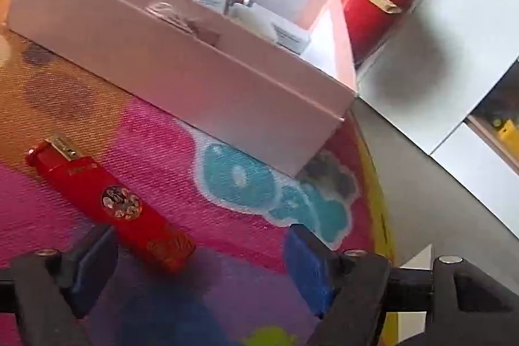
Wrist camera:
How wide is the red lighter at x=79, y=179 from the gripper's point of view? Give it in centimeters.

About 2.0cm.

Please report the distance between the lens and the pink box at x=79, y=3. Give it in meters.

About 0.219m.

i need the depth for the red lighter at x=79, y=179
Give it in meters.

About 0.178m.

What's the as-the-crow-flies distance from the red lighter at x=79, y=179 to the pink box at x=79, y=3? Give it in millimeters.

About 98mm.

